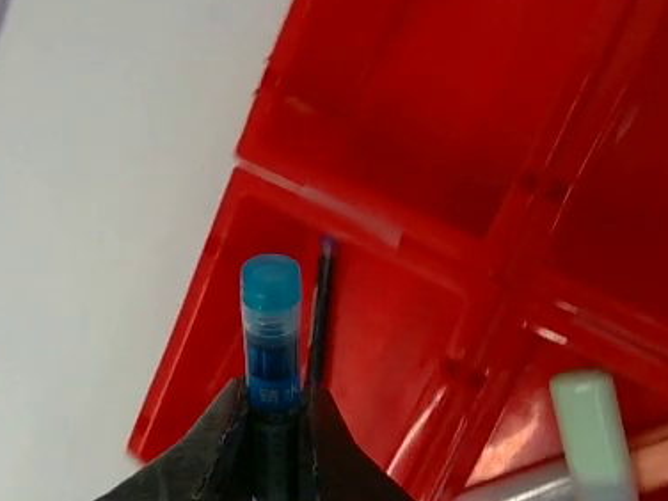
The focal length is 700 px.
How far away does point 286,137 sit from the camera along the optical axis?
0.982 ft

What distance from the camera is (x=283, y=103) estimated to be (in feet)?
0.96

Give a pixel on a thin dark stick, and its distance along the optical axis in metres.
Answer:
(320, 308), 0.352 metres

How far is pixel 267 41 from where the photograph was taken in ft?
1.25

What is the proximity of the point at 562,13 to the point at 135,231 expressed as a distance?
254 millimetres

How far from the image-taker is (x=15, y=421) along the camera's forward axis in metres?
0.45

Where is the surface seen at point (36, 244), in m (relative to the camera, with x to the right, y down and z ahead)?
(-0.193, -0.004, 0.445)

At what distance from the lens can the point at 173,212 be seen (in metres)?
0.40

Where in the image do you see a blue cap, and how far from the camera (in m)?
(272, 283), 0.115 m

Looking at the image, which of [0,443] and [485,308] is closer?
[485,308]

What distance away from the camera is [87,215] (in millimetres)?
428

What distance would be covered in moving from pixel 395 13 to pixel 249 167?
0.11 meters

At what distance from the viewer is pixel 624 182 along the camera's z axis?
302 mm

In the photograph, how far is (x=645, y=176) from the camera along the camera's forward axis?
299 mm

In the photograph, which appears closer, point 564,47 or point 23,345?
point 564,47

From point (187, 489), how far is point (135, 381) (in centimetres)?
34.0

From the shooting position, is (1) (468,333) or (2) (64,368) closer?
(1) (468,333)

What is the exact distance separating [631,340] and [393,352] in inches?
5.26

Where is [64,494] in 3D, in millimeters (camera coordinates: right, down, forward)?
(-172, 156, 426)
